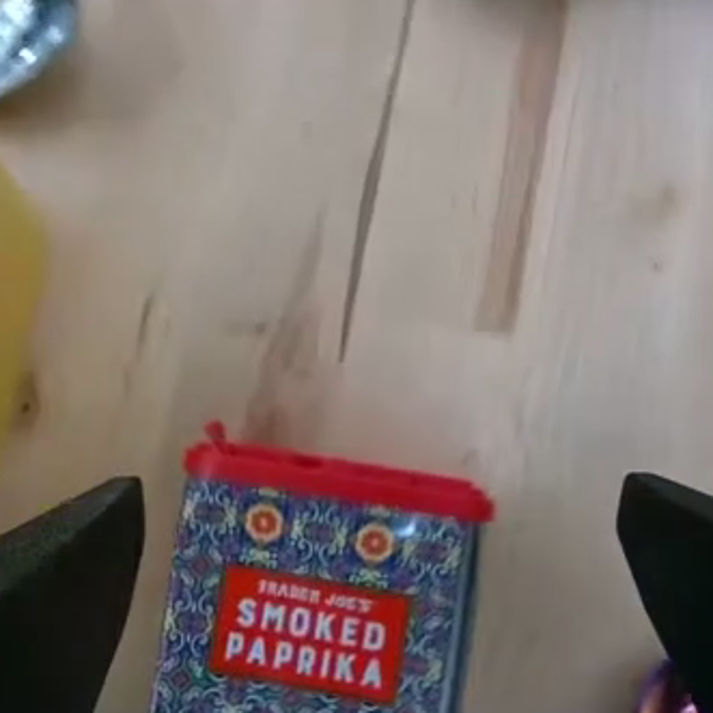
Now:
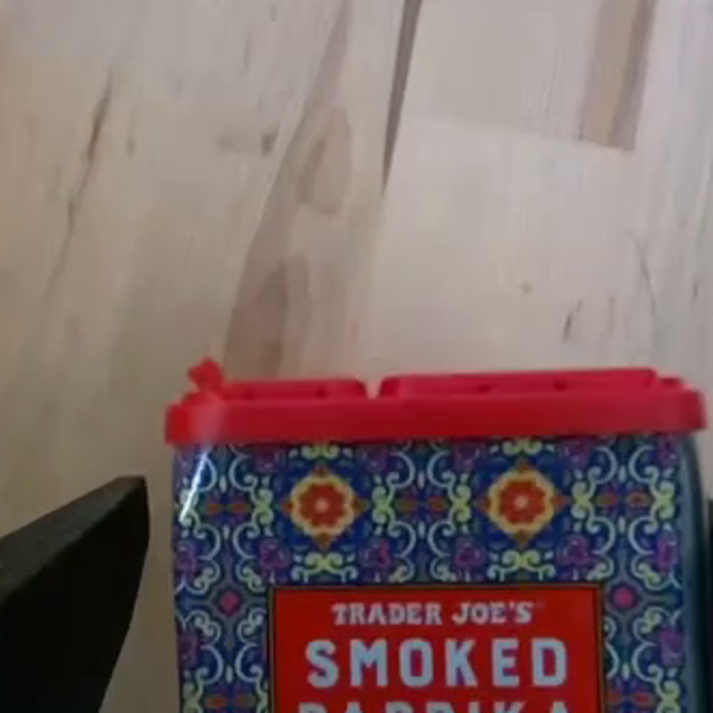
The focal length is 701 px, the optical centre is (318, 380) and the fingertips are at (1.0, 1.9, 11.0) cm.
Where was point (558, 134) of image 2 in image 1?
[461, 330]
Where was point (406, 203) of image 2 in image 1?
[356, 372]
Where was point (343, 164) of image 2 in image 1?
[313, 346]
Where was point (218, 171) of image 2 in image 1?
[226, 348]
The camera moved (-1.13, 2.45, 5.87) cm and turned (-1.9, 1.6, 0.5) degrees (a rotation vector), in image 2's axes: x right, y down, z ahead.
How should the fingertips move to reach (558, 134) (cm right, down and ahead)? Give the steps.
In image 1: (461, 330)
Lens distortion: small
Without the rotation = (461, 330) rotated by (1.9, -1.6, -0.5) degrees = (441, 306)
Disparity in y = 306 − 134 = 172 px
Pixels from centre = 306 − 380 = -74 px
Depth = (focal length × move down − pixels from centre × move ahead) / disparity = (701 × 2.45 − (-74) × 5.87) / 172 = (1717.45 − (-434.38)) / 172 = 2151.83 / 172 = 12.5 cm
Right of the camera = (x − centre x) × depth / focal length = (558 − 318) × 12.5 / 701 = 4.3 cm
Down from the camera = (y − centre y) × depth / focal length = (134 − 380) × 12.5 / 701 = -4.4 cm
From the fingertips = (right, down, depth) − fingertips = (4.3, -4.4, 12.5) − (1.0, 1.9, 11.0) = (3.3, -6.3, 1.5) cm
Between the fingers? no
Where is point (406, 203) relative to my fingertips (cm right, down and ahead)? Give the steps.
In image 1: (356, 372)
Lens distortion: small
Without the rotation = (356, 372) rotated by (1.9, -1.6, -0.5) degrees = (336, 349)
Disparity in y = 349 − 203 = 146 px
Pixels from centre = 349 − 380 = -31 px
Depth = (focal length × move down − pixels from centre × move ahead) / disparity = (701 × 2.45 − (-31) × 5.87) / 146 = (1717.45 − (-181.97)) / 146 = 1899.42 / 146 = 13.0 cm
Right of the camera = (x − centre x) × depth / focal length = (406 − 318) × 13.0 / 701 = 1.6 cm
Down from the camera = (y − centre y) × depth / focal length = (203 − 380) × 13.0 / 701 = -3.3 cm
From the fingertips = (right, down, depth) − fingertips = (1.6, -3.3, 13.0) − (1.0, 1.9, 11.0) = (0.6, -5.2, 2.0) cm
Between the fingers? no
